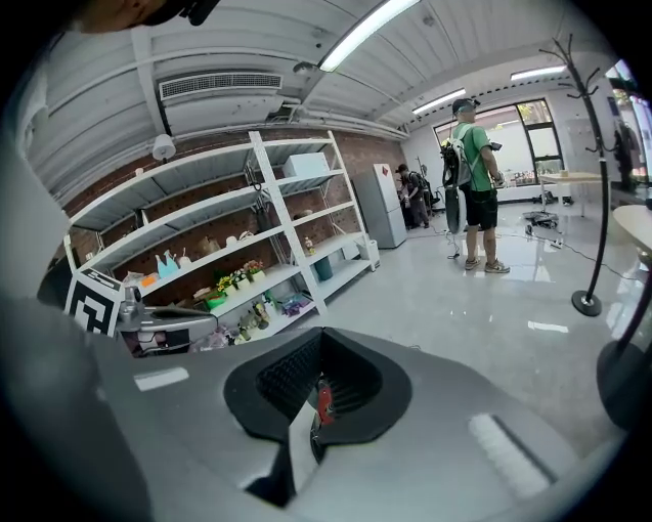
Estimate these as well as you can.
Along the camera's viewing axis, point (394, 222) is 251 centimeters out.
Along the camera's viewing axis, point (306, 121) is 184 centimeters out.
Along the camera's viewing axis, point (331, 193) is 246 centimeters out.
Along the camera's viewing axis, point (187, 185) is 125 centimeters out.
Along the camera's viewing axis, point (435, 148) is 323 centimeters out.
